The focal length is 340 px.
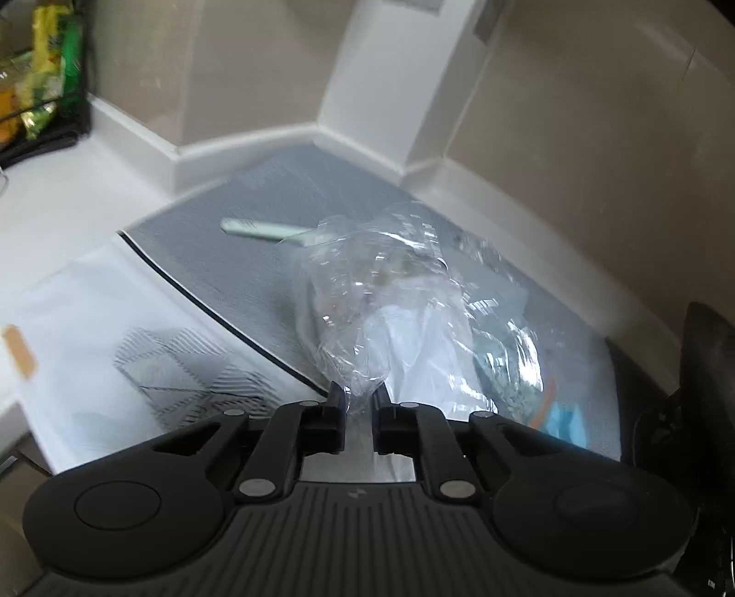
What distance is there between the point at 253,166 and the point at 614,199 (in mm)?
508

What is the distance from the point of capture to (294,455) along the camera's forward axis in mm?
72

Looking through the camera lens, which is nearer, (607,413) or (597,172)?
(607,413)

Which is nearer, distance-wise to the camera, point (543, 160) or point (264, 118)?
point (264, 118)

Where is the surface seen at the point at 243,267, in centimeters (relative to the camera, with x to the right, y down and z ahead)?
(-9.5, -3.0, 26.3)

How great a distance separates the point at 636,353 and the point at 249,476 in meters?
0.582

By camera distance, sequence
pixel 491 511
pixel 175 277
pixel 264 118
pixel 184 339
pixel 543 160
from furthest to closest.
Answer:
pixel 543 160
pixel 264 118
pixel 175 277
pixel 184 339
pixel 491 511

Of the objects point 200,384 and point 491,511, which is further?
point 200,384

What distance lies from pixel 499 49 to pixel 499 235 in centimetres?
29.8

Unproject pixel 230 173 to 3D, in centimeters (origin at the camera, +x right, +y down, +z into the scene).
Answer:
(-14.7, -14.7, 34.3)

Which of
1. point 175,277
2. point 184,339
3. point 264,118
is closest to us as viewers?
point 184,339

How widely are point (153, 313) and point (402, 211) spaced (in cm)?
29.1

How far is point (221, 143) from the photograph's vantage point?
313 millimetres

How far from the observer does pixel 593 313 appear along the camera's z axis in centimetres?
45.1

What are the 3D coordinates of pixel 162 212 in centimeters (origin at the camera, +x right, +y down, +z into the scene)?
(-18.6, -8.6, 27.0)

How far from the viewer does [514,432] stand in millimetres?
79

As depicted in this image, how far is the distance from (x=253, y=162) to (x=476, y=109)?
33.8 centimetres

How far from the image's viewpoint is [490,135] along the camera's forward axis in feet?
1.474

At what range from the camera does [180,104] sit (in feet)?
0.811

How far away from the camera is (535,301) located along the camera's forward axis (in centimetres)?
36.5

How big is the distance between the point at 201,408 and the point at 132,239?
0.168 meters

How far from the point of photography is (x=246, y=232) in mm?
288

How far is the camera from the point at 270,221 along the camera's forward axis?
31.1 cm
